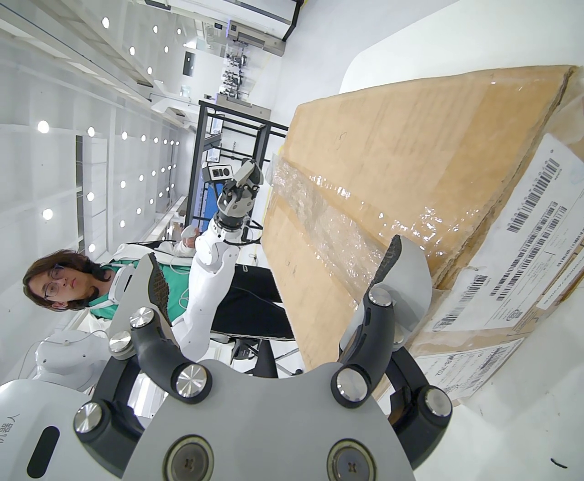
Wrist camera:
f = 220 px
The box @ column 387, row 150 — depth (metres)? Roughly 0.138 metres.
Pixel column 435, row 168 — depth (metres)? Roughly 0.104 metres.
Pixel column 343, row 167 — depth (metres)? Roughly 0.183 metres.
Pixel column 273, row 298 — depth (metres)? Roughly 1.071 metres.
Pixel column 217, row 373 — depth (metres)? Roughly 0.062 metres.
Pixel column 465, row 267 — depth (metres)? Roughly 0.093 metres.
